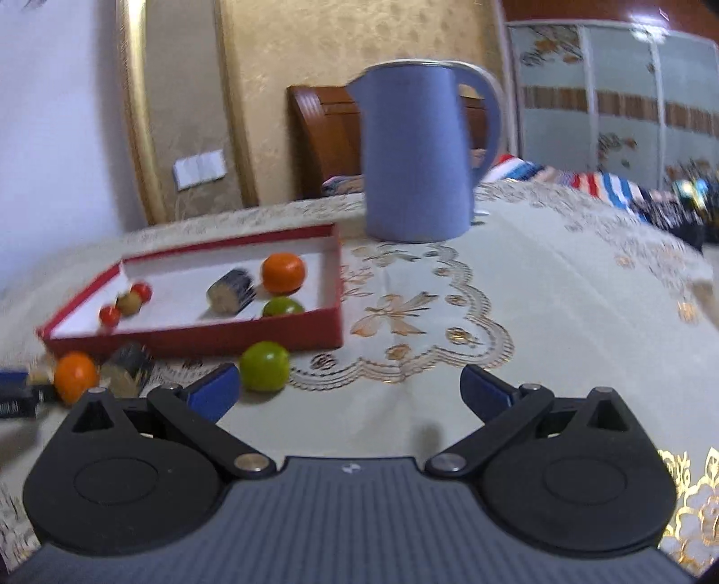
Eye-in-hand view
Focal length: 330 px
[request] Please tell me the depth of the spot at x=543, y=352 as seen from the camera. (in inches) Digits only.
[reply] 8.1
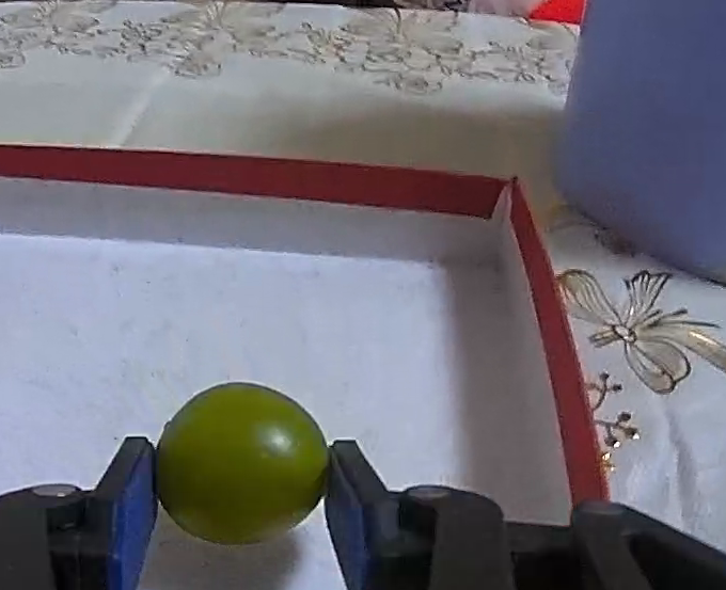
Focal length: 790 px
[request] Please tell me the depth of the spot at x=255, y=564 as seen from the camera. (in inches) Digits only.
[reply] 6.9
